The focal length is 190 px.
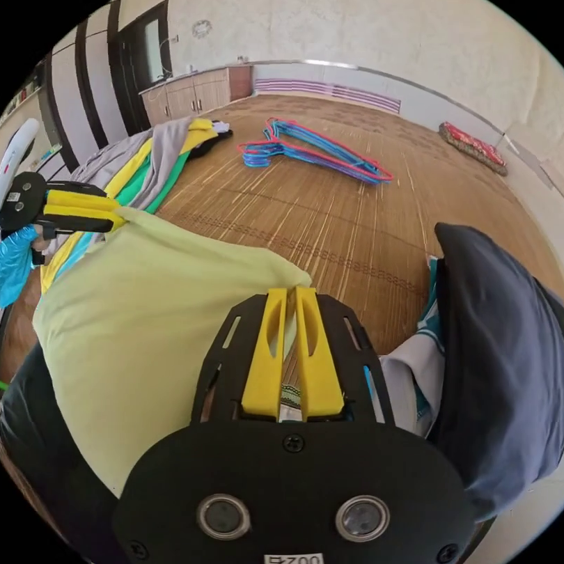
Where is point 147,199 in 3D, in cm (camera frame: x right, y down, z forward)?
(-29.2, -18.0, 34.8)

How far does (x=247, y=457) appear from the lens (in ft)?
0.127

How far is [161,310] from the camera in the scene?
19.6 centimetres

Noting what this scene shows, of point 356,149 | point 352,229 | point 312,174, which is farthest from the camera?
point 356,149

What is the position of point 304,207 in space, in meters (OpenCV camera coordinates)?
(0.040, -0.139, 0.345)

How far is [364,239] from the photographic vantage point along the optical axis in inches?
11.97

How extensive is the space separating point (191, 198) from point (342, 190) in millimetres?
320

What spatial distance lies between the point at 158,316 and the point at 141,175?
1.385ft

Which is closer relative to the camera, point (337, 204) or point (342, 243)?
point (342, 243)

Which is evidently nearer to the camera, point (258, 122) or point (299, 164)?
point (299, 164)

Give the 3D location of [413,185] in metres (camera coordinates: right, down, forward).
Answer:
(0.363, -0.277, 0.434)

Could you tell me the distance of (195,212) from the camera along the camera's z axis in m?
0.338

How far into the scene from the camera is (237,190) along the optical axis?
0.375 m

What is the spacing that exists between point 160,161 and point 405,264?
1.905 ft

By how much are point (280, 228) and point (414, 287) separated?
23.3 cm

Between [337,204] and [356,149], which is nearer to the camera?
[337,204]

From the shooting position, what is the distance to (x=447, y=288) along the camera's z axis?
18.8 centimetres

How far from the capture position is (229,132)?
577mm

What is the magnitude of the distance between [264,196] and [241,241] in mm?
127

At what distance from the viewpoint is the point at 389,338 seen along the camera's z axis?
0.700ft

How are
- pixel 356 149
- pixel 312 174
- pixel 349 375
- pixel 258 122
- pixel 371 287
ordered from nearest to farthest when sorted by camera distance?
1. pixel 349 375
2. pixel 371 287
3. pixel 312 174
4. pixel 356 149
5. pixel 258 122

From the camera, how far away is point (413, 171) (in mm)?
492

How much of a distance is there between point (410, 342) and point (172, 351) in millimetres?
246
